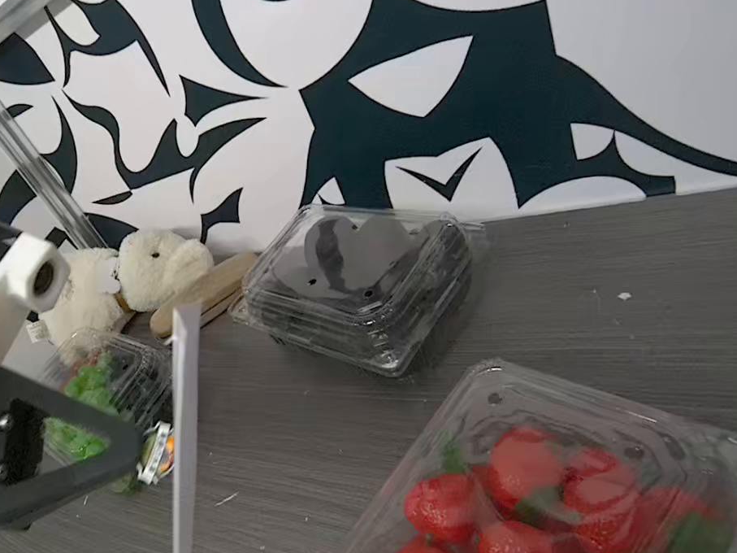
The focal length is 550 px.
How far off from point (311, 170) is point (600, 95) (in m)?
0.285

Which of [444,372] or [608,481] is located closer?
[608,481]

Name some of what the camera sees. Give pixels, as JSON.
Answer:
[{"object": "small round sticker", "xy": [156, 458]}]

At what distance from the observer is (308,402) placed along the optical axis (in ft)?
1.735

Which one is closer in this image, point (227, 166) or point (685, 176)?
point (685, 176)

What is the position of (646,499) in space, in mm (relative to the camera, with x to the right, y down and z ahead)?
(130, 106, 332)

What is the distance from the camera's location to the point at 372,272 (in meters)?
0.495

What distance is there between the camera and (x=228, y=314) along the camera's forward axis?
0.675m

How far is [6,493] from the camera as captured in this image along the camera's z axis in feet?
0.640

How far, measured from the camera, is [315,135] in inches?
25.53

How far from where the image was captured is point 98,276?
0.686m

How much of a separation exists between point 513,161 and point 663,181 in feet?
0.384

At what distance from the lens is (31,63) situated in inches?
25.99

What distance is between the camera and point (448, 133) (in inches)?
23.97

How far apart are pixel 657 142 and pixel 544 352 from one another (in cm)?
20.4

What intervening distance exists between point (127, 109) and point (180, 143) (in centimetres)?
8.6

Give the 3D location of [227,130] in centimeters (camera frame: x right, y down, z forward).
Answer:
(-17.7, -17.1, 67.1)

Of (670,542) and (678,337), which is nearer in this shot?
(670,542)
